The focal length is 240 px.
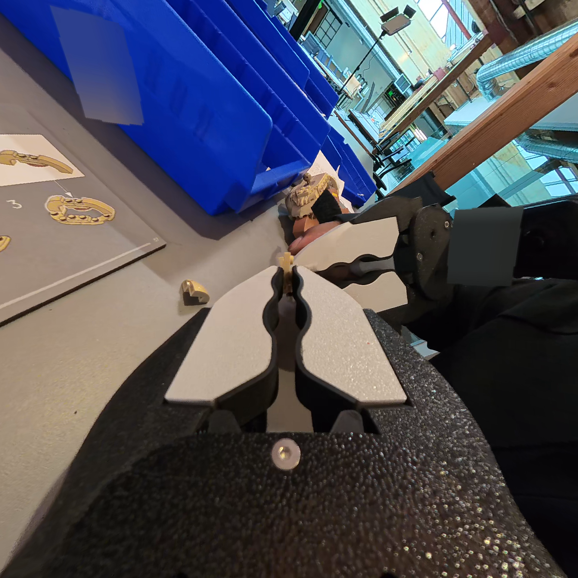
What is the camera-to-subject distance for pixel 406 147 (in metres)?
4.92

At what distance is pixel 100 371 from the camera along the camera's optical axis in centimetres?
11.7

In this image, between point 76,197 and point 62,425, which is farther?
point 76,197

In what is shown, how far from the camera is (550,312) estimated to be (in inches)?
9.99

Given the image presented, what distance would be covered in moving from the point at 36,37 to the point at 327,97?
581mm

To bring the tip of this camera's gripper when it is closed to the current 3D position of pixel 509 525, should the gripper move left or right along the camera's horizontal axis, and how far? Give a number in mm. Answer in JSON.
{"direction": "right", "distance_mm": 40}

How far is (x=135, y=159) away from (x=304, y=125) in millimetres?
228

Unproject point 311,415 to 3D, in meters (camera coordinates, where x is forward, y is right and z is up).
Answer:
(0.185, 0.017, -0.096)

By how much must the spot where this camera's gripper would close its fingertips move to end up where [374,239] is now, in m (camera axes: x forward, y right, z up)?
(0.021, 0.059, 0.023)

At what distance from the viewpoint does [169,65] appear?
0.17 m

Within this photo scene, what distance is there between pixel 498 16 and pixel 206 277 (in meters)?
6.55

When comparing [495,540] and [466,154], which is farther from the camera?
[466,154]

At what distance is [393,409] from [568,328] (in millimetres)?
296

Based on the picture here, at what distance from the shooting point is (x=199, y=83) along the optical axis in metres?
0.16

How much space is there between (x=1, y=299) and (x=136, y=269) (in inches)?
2.35

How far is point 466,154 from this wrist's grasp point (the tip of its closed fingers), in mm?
1661

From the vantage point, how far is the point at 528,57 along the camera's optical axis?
10.290ft

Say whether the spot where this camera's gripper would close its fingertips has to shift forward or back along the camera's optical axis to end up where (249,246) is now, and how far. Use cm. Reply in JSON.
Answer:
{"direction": "forward", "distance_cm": 10.2}

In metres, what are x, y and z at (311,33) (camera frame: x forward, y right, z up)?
(4.938, 0.451, 5.195)

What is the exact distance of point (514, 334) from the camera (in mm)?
262

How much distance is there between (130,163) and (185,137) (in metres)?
0.05

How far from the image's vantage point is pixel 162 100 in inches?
7.14

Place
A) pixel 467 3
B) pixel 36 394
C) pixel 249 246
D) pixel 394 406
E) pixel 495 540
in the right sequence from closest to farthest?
pixel 495 540
pixel 394 406
pixel 36 394
pixel 249 246
pixel 467 3

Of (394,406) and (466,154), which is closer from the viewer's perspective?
(394,406)

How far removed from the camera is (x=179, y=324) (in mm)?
155

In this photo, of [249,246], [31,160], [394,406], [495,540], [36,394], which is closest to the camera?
[495,540]

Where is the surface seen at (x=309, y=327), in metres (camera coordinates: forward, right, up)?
(0.085, 0.007, -0.014)
